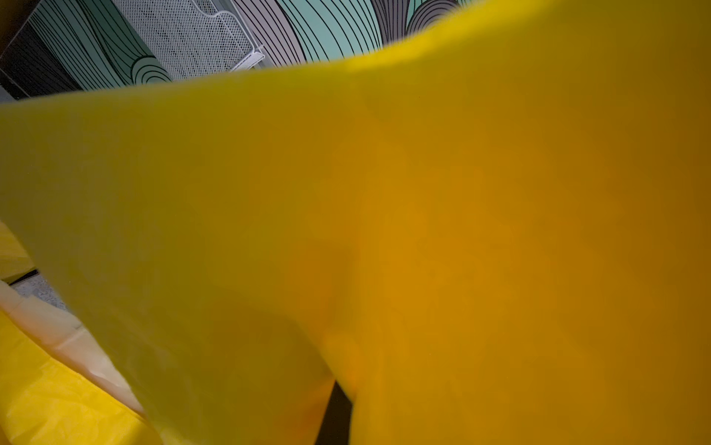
Input: What is the distance between the camera and the spot at x=336, y=35 (cm)? Round it. Reply in plain English.
Output: The range from the camera to the spot at x=336, y=35 is 49 cm.
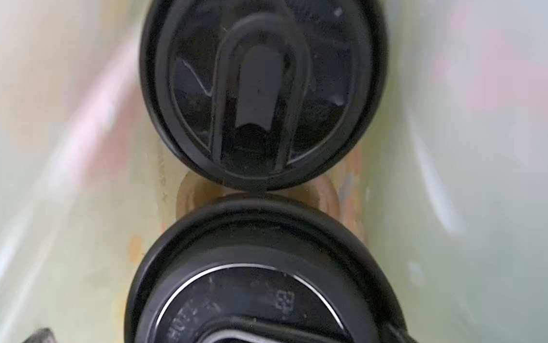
Input: What is the distance between the camera and the spot at x=203, y=297 (cm)? Round it. Reply in plain English.
Output: The range from the camera to the spot at x=203, y=297 is 9 cm.
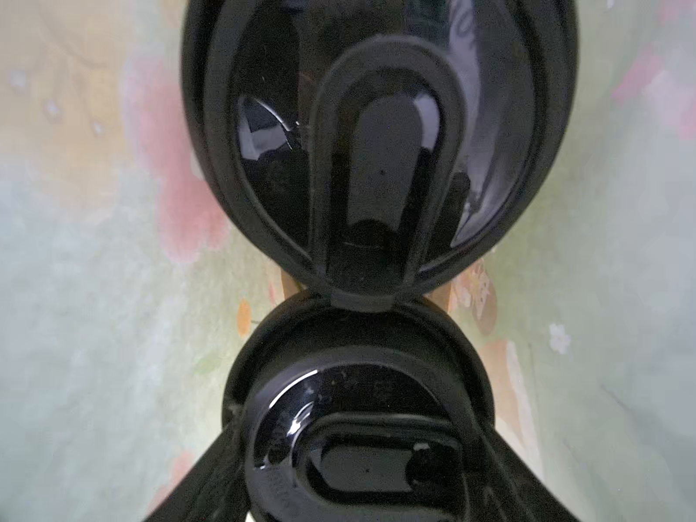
Input: What is the distance between the camera and the spot at x=287, y=380 (cm)? Round it. Reply in plain English.
Output: The range from the camera to the spot at x=287, y=380 is 7 cm.
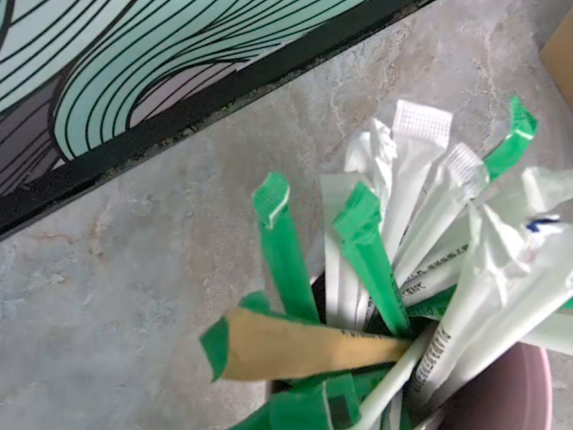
Input: What is the distance between the camera and the spot at x=4, y=405 (cm)? Round it. Reply in plain English.
Output: The range from the camera to the spot at x=4, y=405 is 33 cm.
